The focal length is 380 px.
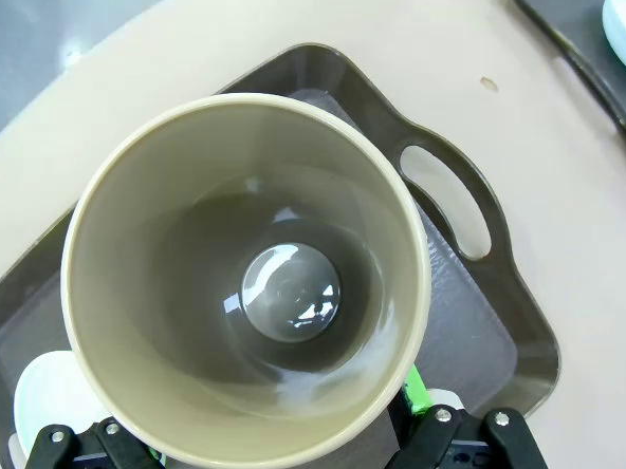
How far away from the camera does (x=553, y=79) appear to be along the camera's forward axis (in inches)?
10.40

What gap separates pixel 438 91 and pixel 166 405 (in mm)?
267

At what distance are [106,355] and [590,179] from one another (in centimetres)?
32.9

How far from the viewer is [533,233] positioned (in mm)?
244

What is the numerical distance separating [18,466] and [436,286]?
1.173 feet

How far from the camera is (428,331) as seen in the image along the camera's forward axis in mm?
232

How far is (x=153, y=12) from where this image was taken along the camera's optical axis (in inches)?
11.36

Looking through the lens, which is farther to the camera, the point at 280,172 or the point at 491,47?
the point at 491,47

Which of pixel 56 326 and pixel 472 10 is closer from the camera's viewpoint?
pixel 56 326

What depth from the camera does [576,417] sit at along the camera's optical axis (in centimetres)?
21.9

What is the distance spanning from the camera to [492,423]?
0.280 feet

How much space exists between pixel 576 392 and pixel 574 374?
15 millimetres

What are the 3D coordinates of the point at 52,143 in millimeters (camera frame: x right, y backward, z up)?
(-223, -270, 80)

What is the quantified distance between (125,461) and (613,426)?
341mm

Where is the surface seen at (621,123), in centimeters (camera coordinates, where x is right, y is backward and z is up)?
(27.2, -25.1, 10.1)

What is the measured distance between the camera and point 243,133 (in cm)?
9.8

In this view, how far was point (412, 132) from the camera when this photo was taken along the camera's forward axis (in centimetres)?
23.0

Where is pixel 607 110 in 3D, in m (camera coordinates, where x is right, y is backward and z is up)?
(0.262, -0.258, 0.113)

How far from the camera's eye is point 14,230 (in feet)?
0.849

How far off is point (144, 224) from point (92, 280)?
0.025m

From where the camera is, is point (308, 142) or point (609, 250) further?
point (609, 250)

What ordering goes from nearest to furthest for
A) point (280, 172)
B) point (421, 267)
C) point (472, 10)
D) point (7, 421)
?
point (421, 267) → point (280, 172) → point (7, 421) → point (472, 10)

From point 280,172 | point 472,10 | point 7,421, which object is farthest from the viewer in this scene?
point 472,10
